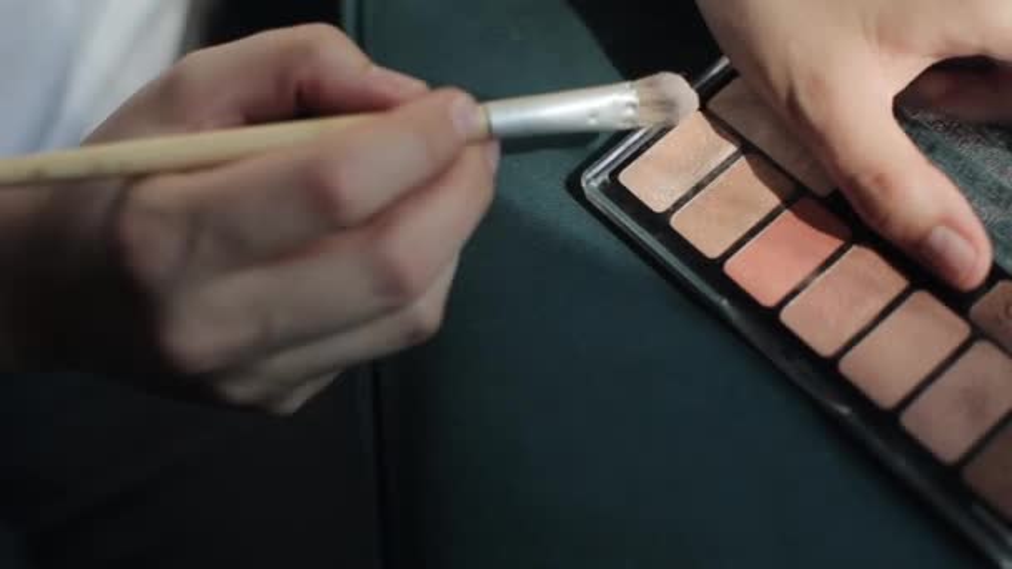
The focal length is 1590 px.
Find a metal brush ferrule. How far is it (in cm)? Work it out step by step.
Pixel: (565, 112)
Endpoints: (488, 120), (638, 105)
Size in the image = sqrt((638 - 488)^2 + (120 - 105)^2) = 151 px
Physical size ≈ 2.8 cm
Distance from the camera = focal length * physical size / size in the image = 1590 * 2.8 / 151 = 29.5 cm
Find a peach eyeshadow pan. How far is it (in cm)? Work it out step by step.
Pixel: (844, 300)
Endpoints: (798, 335), (891, 265)
Size in the image = sqrt((891 - 798)^2 + (335 - 265)^2) = 116 px
Physical size ≈ 2.5 cm
Distance from the camera = focal length * physical size / size in the image = 1590 * 2.5 / 116 = 34.3 cm
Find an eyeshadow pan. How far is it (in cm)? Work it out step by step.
Pixel: (904, 350)
Endpoints: (858, 386), (951, 311)
Size in the image = sqrt((951 - 858)^2 + (386 - 311)^2) = 119 px
Physical size ≈ 2.5 cm
Distance from the camera = focal length * physical size / size in the image = 1590 * 2.5 / 119 = 33.4 cm
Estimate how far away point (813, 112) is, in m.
0.345
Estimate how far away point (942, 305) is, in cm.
34.0
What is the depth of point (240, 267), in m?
0.286
